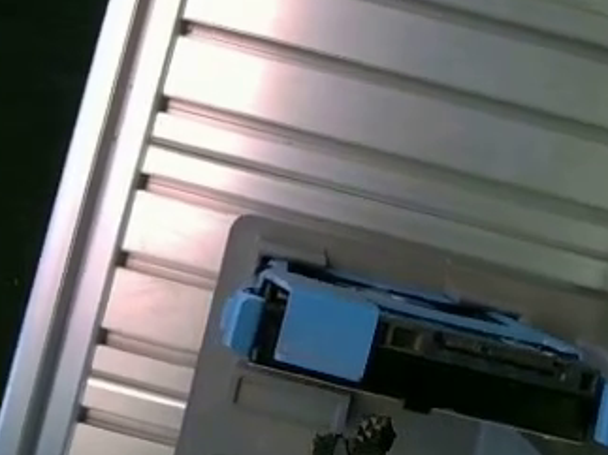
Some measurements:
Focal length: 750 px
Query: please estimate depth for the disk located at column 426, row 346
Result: 219 mm
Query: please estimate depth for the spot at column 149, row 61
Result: 368 mm
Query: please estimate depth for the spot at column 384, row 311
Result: 227 mm
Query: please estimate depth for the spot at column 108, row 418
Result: 378 mm
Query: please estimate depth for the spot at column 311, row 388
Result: 356 mm
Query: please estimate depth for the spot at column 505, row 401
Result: 219 mm
